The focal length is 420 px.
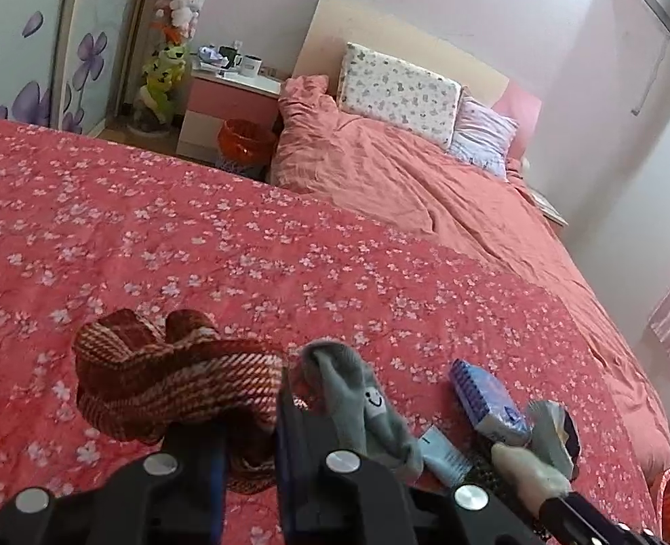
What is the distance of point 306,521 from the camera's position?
0.063m

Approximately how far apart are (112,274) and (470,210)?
4.901ft

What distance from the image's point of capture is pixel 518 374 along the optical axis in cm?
38.3

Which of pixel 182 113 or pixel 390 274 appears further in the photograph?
pixel 182 113

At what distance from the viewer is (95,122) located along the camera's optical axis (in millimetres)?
1666

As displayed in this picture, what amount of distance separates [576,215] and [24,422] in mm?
3446

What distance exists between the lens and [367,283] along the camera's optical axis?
38.1 centimetres

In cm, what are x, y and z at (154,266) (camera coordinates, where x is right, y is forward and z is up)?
(-12.9, 28.2, 0.5)

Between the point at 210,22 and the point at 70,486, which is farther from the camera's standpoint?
the point at 210,22

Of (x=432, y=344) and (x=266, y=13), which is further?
(x=266, y=13)

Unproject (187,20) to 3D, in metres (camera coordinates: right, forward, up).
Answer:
(-0.643, 1.641, 1.217)

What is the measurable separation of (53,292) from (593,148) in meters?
3.245

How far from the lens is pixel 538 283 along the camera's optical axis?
133.9 cm

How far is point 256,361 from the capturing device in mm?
89

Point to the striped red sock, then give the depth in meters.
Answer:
[180, 387], 0.081 meters

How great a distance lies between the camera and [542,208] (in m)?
2.357

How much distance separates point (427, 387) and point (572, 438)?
13.1cm

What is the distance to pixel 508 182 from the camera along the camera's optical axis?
2169 millimetres
